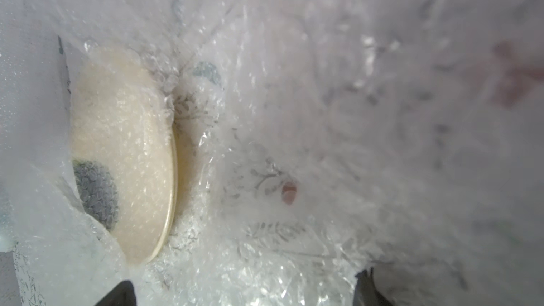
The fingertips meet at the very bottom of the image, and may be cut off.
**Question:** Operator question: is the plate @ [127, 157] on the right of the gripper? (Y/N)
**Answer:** N

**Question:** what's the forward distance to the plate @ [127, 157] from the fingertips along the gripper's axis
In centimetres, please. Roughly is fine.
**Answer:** 11 centimeters from the fingertips.

